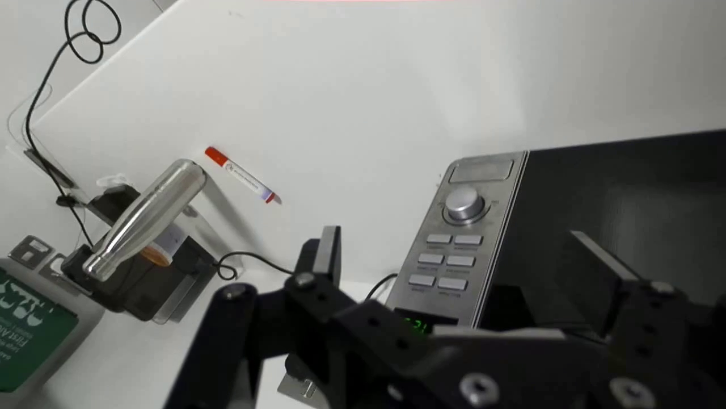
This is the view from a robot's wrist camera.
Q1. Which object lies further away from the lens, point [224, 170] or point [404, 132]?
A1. point [224, 170]

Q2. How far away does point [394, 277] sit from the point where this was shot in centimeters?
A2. 72.7

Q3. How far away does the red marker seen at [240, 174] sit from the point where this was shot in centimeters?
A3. 68.3

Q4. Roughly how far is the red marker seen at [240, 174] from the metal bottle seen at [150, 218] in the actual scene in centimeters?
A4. 17.8

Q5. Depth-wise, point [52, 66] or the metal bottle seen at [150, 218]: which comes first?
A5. metal bottle seen at [150, 218]

